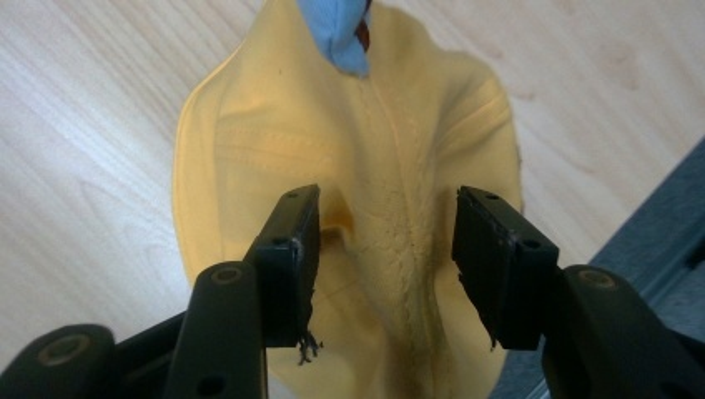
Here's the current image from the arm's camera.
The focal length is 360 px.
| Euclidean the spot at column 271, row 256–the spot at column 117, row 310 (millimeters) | 166 |
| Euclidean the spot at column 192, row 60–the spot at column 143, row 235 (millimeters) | 97 |
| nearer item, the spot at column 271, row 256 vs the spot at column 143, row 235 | spot at column 271, row 256 |
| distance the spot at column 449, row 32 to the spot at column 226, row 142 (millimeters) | 147 |
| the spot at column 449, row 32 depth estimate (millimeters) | 217 |
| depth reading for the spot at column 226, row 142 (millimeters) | 168 |
